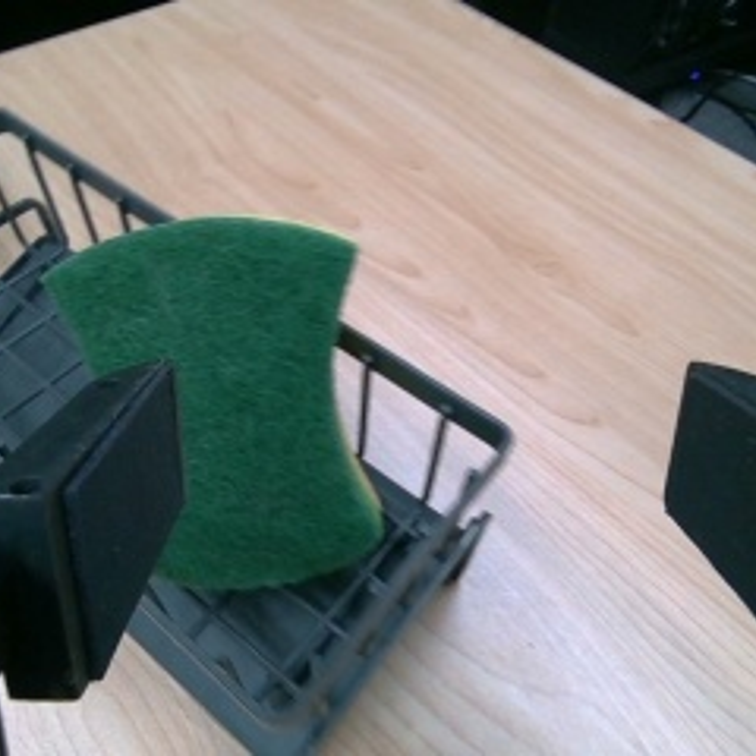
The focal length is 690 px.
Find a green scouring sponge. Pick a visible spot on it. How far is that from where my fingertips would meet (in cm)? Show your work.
Where the fingertips would meet: at (424, 417), depth: about 11.2 cm
Green scouring sponge: at (206, 291), depth: about 16.8 cm
Forward = object depth - fingertip depth = 16.8 - 11.2 = 5.6 cm
Right of the fingertips: about -4.9 cm
Down from the fingertips: about -2.8 cm
Straight-line distance = sqrt(forward^2 + right^2 + down^2) = sqrt(5.6^2 + (-4.9)^2 + (-2.8)^2) = 8.0 cm
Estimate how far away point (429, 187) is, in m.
0.405
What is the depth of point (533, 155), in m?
0.430
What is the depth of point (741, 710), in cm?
23.3
